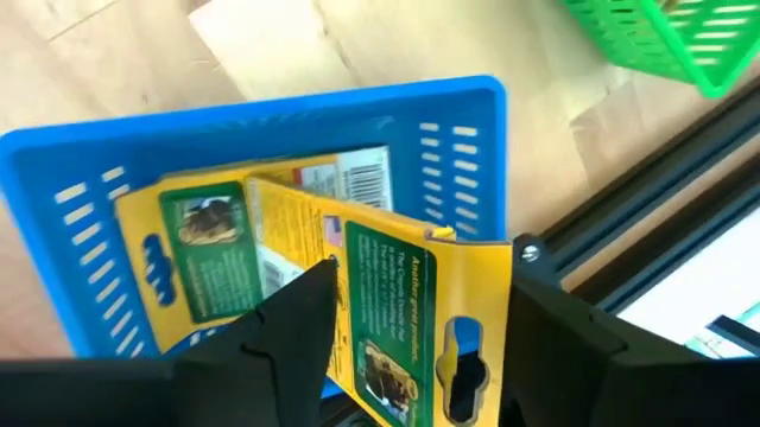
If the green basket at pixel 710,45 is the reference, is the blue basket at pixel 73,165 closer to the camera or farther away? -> Closer.
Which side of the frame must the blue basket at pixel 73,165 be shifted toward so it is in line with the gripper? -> Right.
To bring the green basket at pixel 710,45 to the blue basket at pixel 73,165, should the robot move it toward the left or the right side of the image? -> Left.
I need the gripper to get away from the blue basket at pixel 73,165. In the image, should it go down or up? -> Down.
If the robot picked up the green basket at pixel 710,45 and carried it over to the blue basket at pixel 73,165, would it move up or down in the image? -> Down.
